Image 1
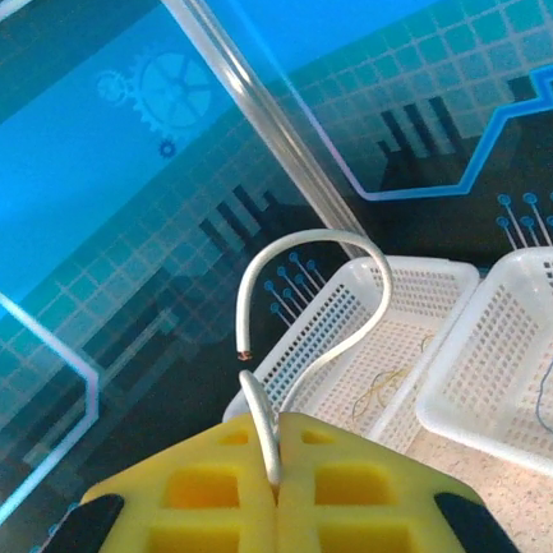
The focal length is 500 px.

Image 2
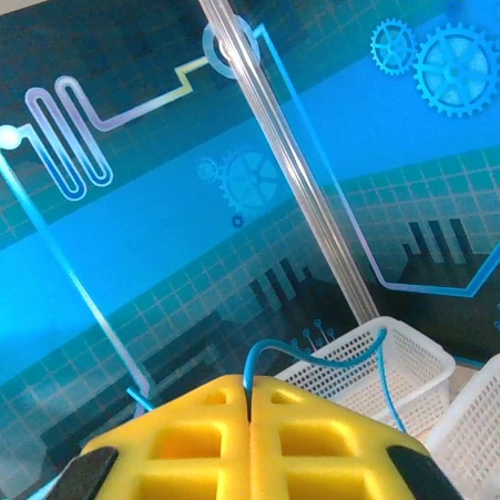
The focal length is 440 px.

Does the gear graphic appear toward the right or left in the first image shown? left
